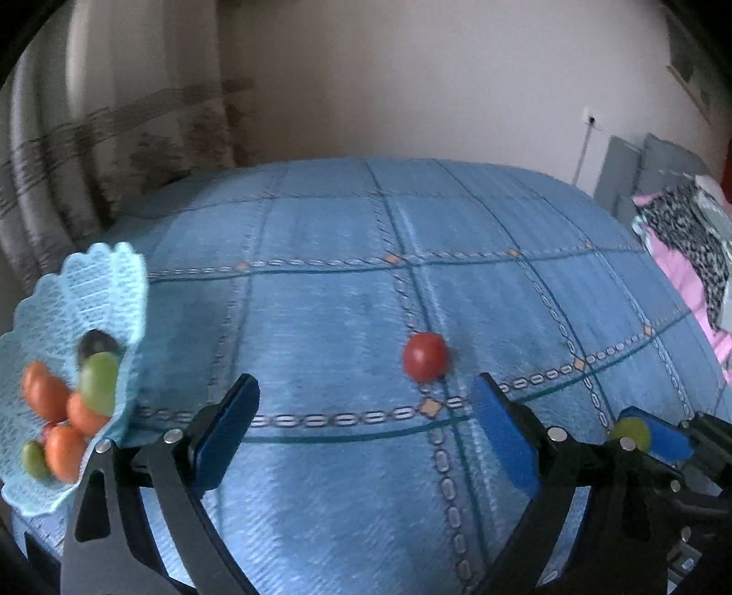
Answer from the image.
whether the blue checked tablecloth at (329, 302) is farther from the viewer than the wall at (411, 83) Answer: no
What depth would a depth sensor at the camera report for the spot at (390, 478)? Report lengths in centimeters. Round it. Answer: 12 centimeters
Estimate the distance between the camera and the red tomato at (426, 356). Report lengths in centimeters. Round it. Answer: 15 centimeters
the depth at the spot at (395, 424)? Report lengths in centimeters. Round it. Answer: 14 centimeters
